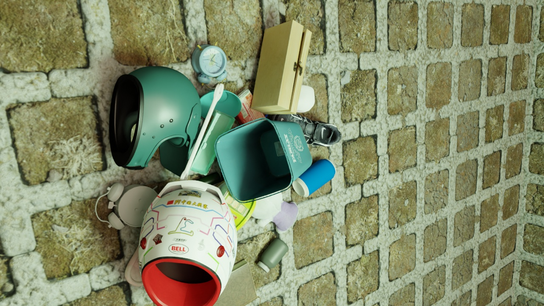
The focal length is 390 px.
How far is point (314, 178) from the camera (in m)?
1.280
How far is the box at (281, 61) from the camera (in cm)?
113.0
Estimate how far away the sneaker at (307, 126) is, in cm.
123.3
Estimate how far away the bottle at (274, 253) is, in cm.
127.9
